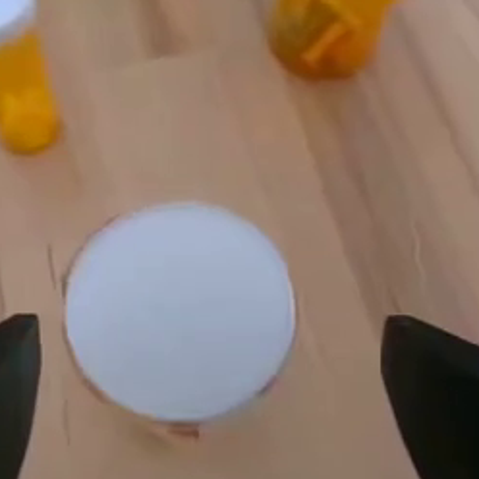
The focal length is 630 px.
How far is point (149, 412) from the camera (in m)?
0.112
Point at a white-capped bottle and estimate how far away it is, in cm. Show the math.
Pixel: (178, 313)
Opposite edges: (64, 314), (294, 314)
Apparent size = 294 - 64 = 230 px
True size ~ 4.4 cm
Distance = focal length * true size / apparent size = 630 * 4.4 / 230 = 12.1 cm
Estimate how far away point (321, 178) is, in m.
0.208
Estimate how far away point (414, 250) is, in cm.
19.6
